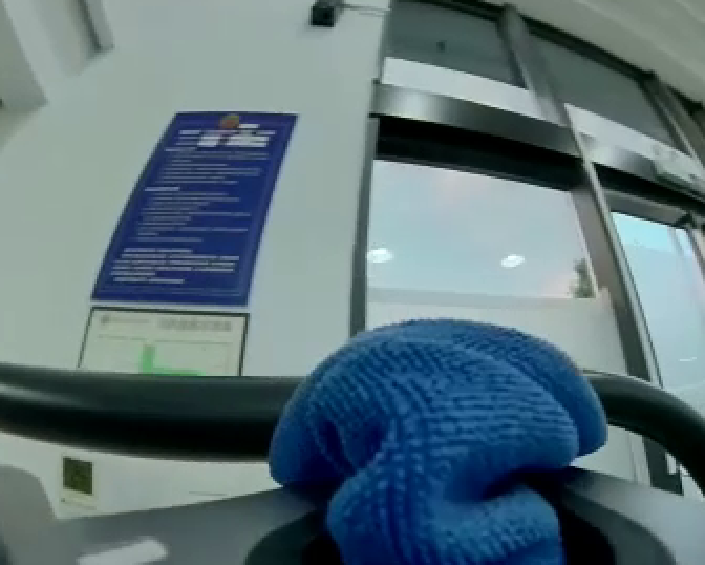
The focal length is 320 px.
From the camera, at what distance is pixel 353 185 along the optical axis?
0.636 metres

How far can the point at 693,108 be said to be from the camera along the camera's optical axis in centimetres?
189.1

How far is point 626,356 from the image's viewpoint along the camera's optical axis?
0.789 metres

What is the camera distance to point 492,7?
1977mm

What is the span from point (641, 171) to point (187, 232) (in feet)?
5.878

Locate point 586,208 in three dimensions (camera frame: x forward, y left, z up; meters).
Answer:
(1.032, -0.918, 0.325)

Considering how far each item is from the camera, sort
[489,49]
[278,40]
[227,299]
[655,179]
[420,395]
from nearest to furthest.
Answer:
[420,395] < [227,299] < [278,40] < [655,179] < [489,49]

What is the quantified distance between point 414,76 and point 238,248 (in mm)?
1478

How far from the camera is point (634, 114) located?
1.669 meters

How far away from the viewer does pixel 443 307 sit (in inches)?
35.87

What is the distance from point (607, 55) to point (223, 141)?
129.27 inches

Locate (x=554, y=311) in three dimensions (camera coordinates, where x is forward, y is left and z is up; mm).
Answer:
(892, -656, -94)

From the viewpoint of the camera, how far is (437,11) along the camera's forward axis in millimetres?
2034

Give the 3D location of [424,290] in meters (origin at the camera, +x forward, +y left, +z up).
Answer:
(0.937, -0.212, -0.024)

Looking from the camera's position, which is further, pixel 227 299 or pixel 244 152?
pixel 244 152

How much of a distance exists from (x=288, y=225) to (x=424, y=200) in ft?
2.142

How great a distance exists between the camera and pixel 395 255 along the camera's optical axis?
3.270 feet

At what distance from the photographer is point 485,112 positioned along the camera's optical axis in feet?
3.747

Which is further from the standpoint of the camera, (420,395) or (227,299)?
(227,299)

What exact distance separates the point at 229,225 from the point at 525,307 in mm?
845

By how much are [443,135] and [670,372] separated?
50.42 inches

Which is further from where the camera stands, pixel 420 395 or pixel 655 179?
pixel 655 179

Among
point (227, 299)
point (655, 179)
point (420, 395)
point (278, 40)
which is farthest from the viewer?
point (655, 179)
